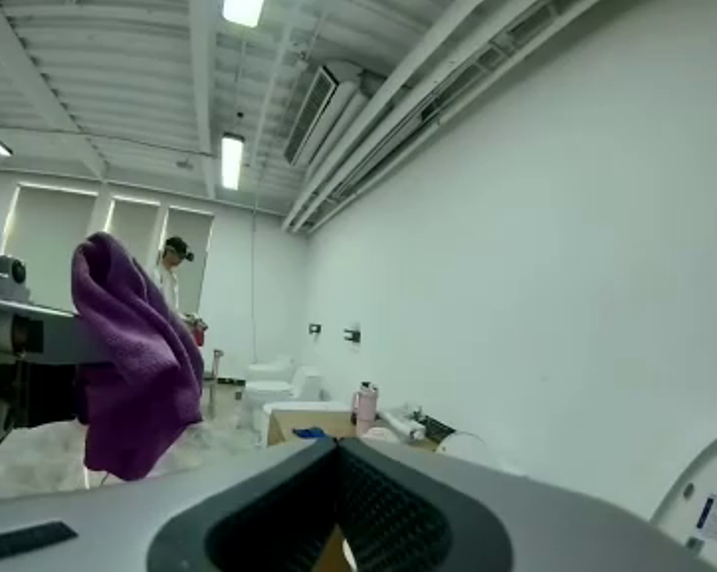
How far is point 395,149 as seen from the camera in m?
2.360

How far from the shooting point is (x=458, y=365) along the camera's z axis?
1.487m

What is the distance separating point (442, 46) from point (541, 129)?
2.412ft

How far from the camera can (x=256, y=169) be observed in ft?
11.491

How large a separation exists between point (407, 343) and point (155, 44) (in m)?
2.772

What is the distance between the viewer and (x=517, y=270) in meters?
1.256

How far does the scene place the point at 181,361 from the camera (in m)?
0.176

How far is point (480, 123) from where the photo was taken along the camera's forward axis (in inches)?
62.12

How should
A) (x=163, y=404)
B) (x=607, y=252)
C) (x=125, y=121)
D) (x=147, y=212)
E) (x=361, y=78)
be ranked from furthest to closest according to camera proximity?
(x=147, y=212), (x=125, y=121), (x=361, y=78), (x=607, y=252), (x=163, y=404)

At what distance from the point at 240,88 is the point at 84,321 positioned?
265.4 cm

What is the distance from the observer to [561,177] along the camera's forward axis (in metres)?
1.094

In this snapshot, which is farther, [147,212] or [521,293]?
[147,212]

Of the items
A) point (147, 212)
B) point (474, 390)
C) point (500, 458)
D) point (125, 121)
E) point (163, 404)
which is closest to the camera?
point (163, 404)

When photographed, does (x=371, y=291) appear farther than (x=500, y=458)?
Yes

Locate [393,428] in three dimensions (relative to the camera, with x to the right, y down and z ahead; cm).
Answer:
(19.9, 78.1, 153.8)

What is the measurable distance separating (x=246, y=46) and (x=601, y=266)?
92.78 inches

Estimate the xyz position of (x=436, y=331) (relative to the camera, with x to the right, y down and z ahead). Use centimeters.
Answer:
(45.4, 26.1, 169.2)

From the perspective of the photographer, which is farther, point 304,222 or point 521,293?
point 304,222

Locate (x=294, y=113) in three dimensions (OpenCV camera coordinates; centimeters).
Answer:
(-55.3, -154.7, 242.3)

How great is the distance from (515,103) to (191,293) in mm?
4308

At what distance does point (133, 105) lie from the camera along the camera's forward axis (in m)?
2.155

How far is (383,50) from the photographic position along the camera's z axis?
5.529 ft

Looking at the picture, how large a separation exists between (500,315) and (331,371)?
212.2 cm
